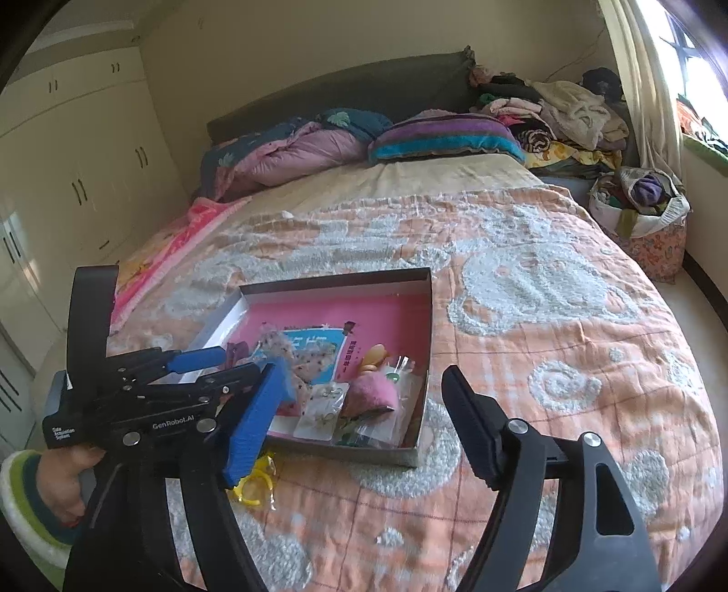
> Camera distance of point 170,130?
It's about 1954 mm away.
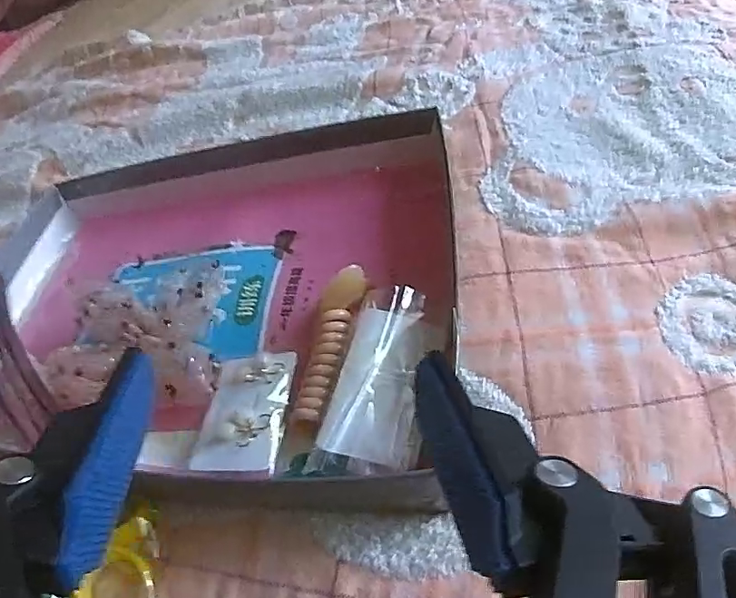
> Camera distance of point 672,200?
It's about 275 mm away.
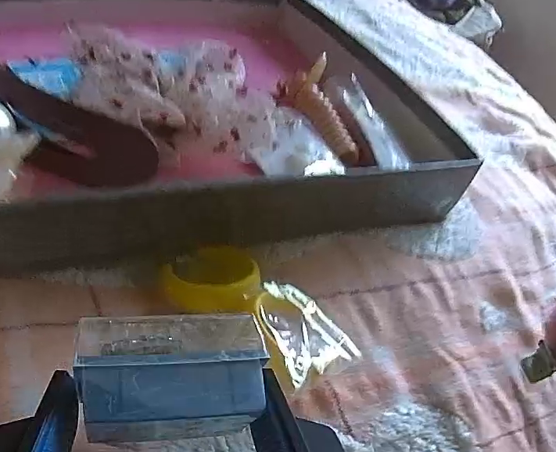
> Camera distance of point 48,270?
It's about 154 mm away.
